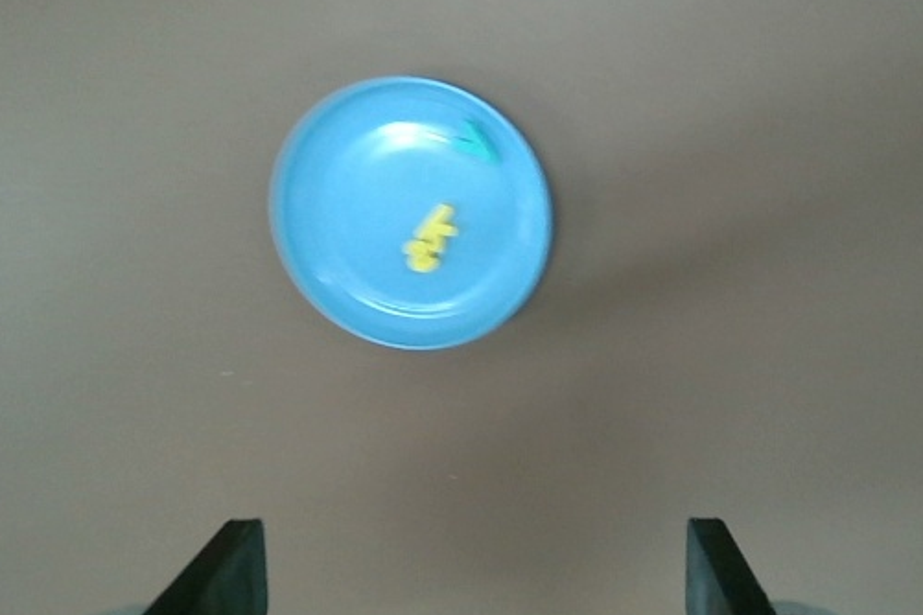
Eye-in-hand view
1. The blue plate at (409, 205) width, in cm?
About 19.9 centimeters.
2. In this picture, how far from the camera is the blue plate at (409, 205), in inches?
It's 20.6 inches away.
